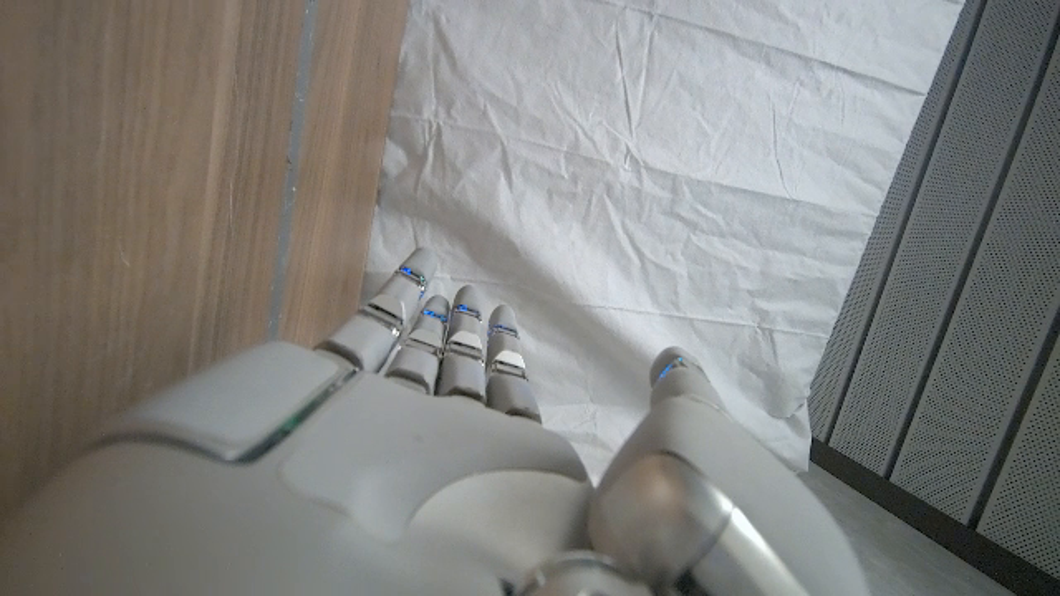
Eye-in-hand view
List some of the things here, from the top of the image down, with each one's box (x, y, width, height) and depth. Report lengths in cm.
gray perforated panel: [808, 0, 174, 440]; 137.0 cm
white cloth sheet: [364, 0, 597, 477]; 56.1 cm
brown wooden panel: [280, 0, 127, 344]; 35.5 cm

